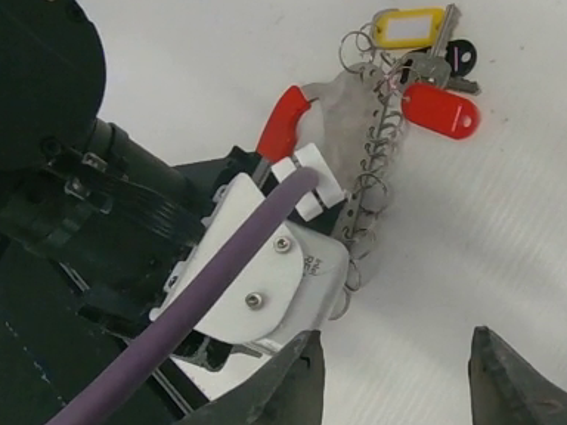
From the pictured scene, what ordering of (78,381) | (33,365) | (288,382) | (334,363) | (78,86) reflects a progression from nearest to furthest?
(288,382), (78,86), (334,363), (78,381), (33,365)

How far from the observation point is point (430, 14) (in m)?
0.365

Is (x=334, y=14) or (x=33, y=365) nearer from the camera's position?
(x=334, y=14)

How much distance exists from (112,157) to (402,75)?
7.29 inches

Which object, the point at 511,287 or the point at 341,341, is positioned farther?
the point at 341,341

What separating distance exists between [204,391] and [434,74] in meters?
0.243

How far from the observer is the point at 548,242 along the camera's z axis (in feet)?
0.963

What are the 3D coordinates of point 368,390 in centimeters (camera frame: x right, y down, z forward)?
(4.6, 9.7, 33.9)

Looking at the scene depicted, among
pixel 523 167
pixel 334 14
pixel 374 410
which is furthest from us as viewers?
pixel 334 14

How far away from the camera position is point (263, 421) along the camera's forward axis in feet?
0.294

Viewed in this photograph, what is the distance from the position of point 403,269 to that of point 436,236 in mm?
25

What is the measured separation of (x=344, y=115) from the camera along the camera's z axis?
391 millimetres

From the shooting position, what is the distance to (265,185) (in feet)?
0.868

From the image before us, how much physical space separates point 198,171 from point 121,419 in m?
0.245

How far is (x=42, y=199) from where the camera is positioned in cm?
24.2

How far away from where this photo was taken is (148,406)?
44.6cm

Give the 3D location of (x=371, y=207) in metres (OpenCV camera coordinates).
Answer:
(0.051, -0.003, 0.365)

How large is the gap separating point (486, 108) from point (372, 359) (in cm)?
14.9

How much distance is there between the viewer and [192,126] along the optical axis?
1.564ft

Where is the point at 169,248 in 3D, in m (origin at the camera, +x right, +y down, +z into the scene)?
(-0.043, 0.015, 0.259)

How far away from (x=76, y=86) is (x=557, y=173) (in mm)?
219

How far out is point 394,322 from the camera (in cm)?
33.8

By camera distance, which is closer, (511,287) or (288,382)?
(288,382)
